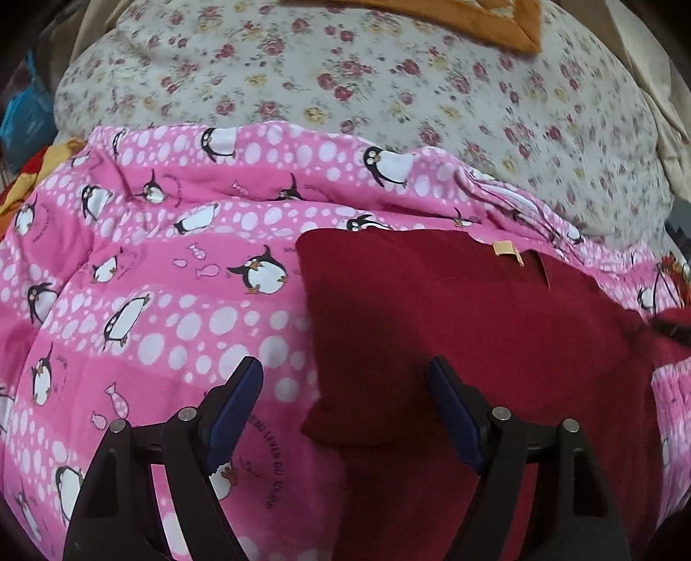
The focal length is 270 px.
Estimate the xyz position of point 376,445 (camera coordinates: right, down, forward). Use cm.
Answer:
(1.5, 7.3, 10.9)

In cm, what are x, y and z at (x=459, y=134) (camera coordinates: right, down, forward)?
(14.2, -19.3, 26.8)

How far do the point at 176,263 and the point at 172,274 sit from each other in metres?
0.01

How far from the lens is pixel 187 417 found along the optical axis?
6.7 cm

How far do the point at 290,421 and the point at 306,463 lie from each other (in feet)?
0.08

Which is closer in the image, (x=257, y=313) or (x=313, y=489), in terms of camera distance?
(x=313, y=489)

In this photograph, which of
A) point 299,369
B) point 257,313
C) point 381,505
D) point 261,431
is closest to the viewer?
point 381,505

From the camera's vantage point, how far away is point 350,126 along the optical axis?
26.3 cm

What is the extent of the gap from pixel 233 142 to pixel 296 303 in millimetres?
204

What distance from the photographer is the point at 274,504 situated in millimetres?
91

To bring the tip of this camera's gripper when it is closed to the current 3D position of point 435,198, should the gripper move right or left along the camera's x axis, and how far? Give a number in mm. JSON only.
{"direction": "right", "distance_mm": 100}

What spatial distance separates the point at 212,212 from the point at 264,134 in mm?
101

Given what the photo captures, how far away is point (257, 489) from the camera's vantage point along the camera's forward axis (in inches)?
3.75

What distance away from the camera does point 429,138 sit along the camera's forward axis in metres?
0.27

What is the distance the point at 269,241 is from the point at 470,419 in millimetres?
209

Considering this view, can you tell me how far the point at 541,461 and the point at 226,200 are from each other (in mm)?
328

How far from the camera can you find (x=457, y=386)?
88mm

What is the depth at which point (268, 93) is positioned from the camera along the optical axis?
0.25 metres

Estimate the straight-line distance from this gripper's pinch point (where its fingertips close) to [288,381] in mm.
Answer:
36

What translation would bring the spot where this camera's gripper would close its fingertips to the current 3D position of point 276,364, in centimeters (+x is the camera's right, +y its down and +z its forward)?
(-3.9, 0.8, 1.5)

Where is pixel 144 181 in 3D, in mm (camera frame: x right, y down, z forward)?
(-256, -137, 246)

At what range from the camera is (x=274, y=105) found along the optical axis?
257mm

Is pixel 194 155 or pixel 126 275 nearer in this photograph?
pixel 126 275

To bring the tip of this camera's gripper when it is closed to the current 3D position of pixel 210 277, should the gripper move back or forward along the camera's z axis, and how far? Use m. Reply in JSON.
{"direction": "forward", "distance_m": 0.059}

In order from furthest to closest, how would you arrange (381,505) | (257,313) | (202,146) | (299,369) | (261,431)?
(202,146) > (257,313) > (299,369) > (261,431) > (381,505)

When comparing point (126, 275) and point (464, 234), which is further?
point (464, 234)

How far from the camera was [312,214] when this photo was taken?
0.849 ft
